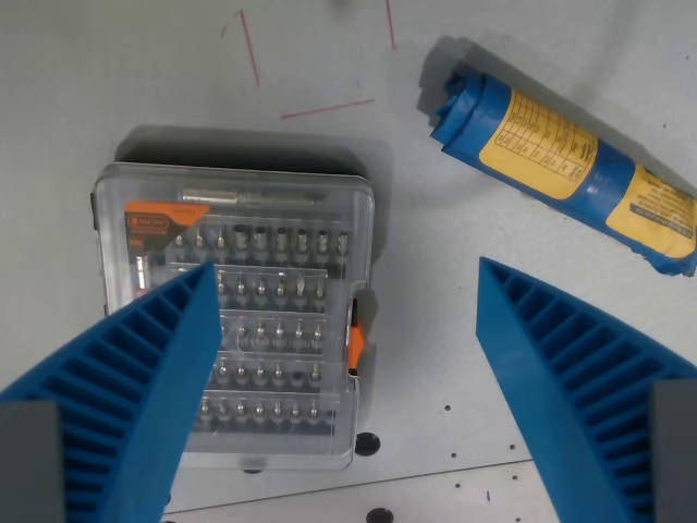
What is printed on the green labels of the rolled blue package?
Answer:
The labels on the rolled blue package are yellow rather than green, and they bear dark printed text, with a table on one of them.
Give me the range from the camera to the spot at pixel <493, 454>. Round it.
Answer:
41 cm.
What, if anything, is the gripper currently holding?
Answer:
The gripper does not appear to be holding anything, as its jaws are open with empty space between them.
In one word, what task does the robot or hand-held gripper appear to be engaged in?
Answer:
Grasping
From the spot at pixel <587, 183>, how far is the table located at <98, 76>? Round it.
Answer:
23 cm.
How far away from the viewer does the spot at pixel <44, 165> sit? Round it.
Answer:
32 cm.
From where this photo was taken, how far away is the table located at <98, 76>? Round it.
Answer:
31 cm.
